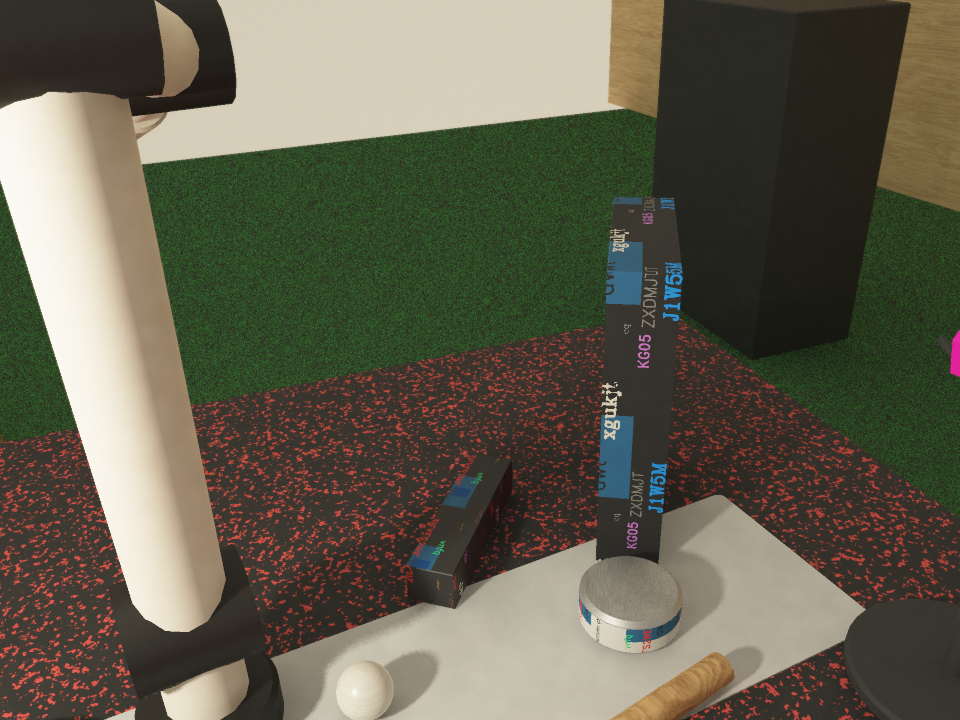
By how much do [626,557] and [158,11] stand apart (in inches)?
21.47

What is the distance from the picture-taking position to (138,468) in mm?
462

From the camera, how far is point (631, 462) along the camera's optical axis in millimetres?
726

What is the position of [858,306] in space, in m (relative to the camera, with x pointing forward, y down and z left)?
(2.666, -0.169, -1.196)

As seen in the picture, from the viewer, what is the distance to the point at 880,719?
0.617 meters

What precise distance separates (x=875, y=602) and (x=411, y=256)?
260.8 cm

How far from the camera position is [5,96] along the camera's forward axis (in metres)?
0.333

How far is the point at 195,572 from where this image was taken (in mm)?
526

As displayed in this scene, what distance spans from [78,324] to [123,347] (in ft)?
0.077

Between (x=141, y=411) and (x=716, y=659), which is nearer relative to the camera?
(x=141, y=411)

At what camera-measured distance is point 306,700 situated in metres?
0.654

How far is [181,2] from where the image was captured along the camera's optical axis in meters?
0.599

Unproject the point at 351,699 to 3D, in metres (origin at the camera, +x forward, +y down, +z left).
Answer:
(0.613, 0.247, 0.093)

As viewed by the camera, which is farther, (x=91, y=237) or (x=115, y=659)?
(x=115, y=659)

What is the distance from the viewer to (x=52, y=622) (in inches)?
29.08

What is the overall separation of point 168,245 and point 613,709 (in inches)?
124.33

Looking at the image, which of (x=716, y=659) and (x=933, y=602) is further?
(x=933, y=602)
